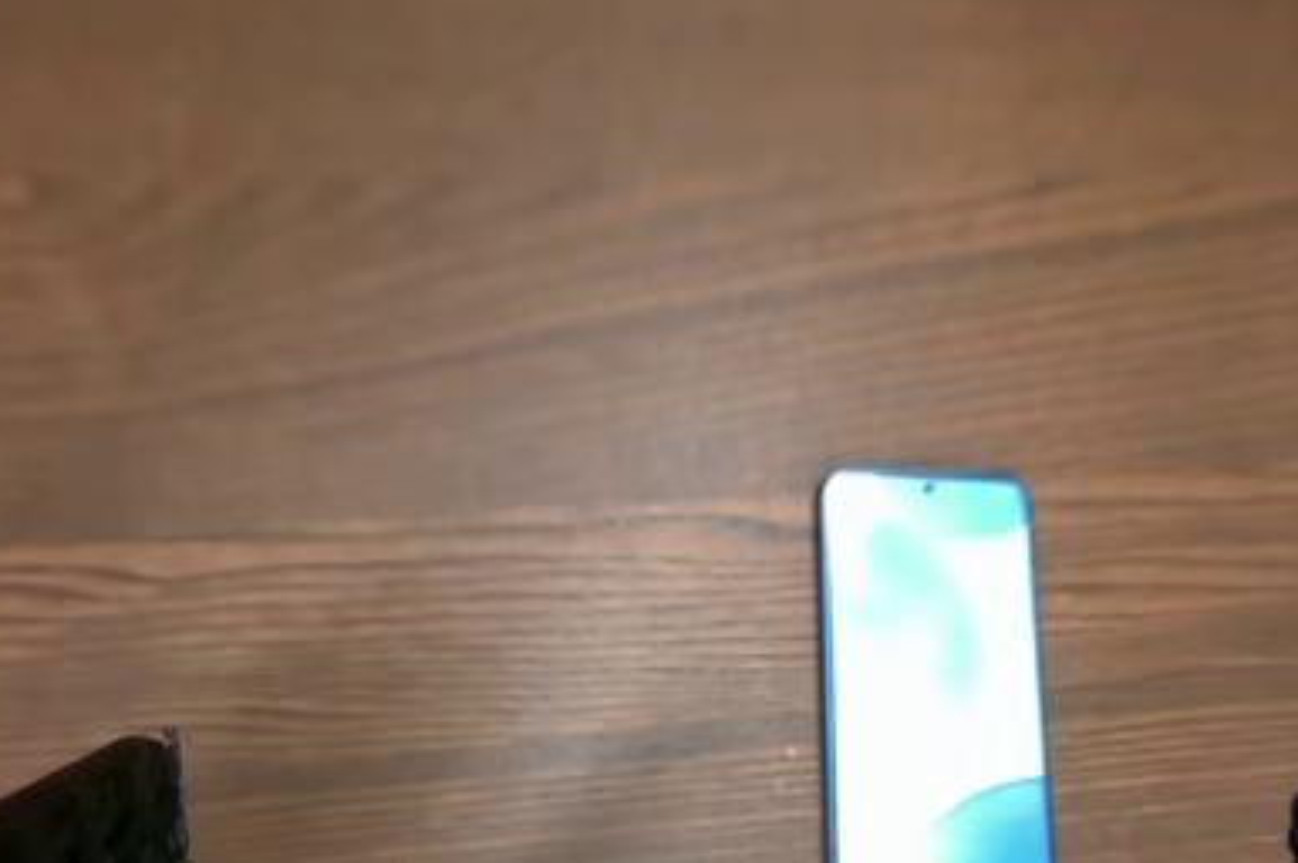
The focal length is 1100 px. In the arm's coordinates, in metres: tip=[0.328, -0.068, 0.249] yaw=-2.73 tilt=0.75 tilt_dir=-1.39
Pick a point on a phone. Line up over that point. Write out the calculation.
Phone: at (938, 810)
Where the gripper would land: (537, 741)
Error right in the image ≈ 0.129 m
Error up in the image ≈ -0.021 m
Image right, in the arm's axes = (cos(yaw), sin(yaw)) = (cos(-2.73), sin(-2.73)) = (-0.916, -0.400)
Image up, in the arm's axes = (-sin(yaw), cos(yaw)) = (0.400, -0.916)
Move = error right × image right + error up × image up = 0.129 × (-0.916, -0.400) + (-0.021) × (0.400, -0.916) = (-0.127, -0.032) m
Goal = tip + move = (0.328, -0.068) + (-0.127, -0.032) = (0.201, -0.100) m
Distance to move = √((-0.127)² + (-0.032)²) = 0.131 m
Lined up before the move (within 0.02 m)? 0.131 ≥ 0.02, so no
